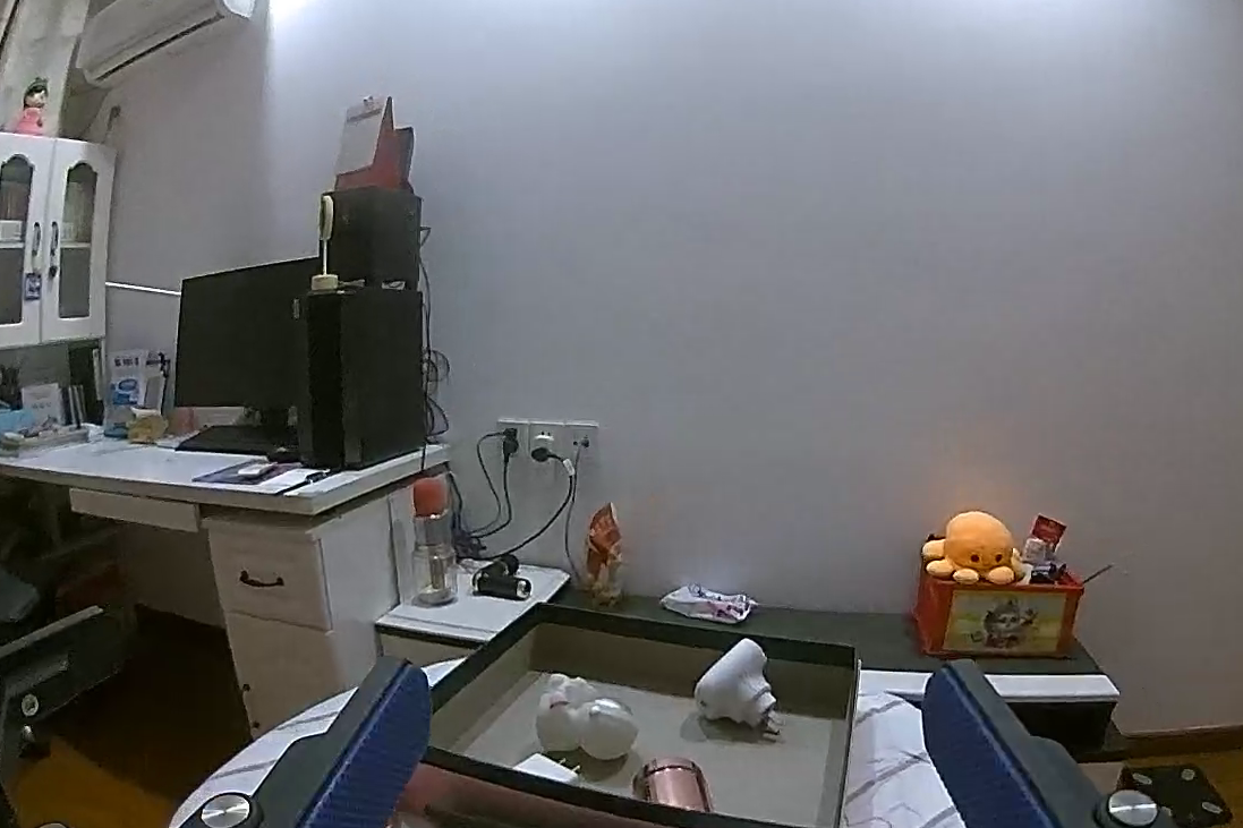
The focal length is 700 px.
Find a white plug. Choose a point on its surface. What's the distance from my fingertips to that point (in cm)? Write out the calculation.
Where the fingertips would meet: at (677, 675), depth: about 12.9 cm
White plug: at (738, 686), depth: about 49.5 cm
Forward = object depth - fingertip depth = 49.5 - 12.9 = 36.6 cm
Right of the fingertips: about 4.7 cm
Down from the fingertips: about 11.3 cm
Straight-line distance = sqrt(forward^2 + right^2 + down^2) = sqrt(36.6^2 + 4.7^2 + 11.3^2) = 38.6 cm
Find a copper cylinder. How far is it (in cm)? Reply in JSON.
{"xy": [674, 782], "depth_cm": 37.0}
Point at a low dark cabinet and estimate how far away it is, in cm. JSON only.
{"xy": [911, 650], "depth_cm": 131.5}
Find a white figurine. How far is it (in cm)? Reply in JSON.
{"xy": [585, 718], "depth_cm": 44.5}
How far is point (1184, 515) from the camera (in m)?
1.332
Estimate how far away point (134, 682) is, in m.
1.626
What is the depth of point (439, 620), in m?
1.321
